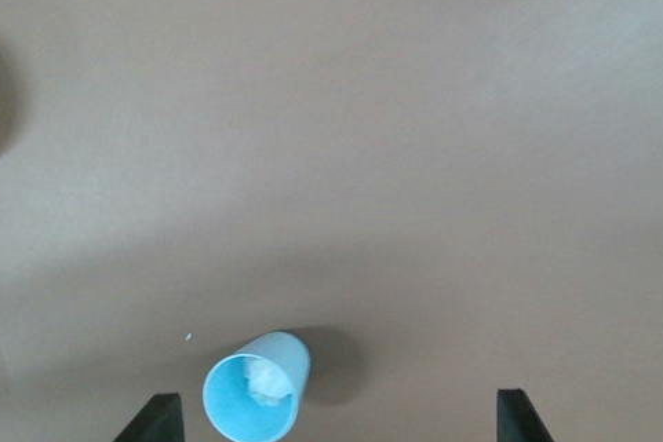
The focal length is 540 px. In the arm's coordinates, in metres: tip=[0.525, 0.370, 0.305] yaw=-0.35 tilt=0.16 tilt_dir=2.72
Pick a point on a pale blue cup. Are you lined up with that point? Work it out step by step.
Pale blue cup: at (251, 422)
Going straight down, the gripper lands at: (418, 235)
Error right in the picture ≈ -0.130 m
Error up in the picture ≈ -0.144 m
Picture right, in the arm's axes = (cos(yaw), sin(yaw)) = (cos(-0.35), sin(-0.35)) = (0.939, -0.343)
Picture up, in the arm's axes = (-sin(yaw), cos(yaw)) = (0.343, 0.939)
Move = error right × picture right + error up × picture up = -0.130 × (0.939, -0.343) + (-0.144) × (0.343, 0.939) = (-0.171, -0.091) m
New position = tip + move = (0.525, 0.370) + (-0.171, -0.091) = (0.354, 0.279) m
Distance to move = √((-0.171)² + (-0.091)²) = 0.194 m
Lined up (within 0.02 m)? 0.194 ≥ 0.02, so no
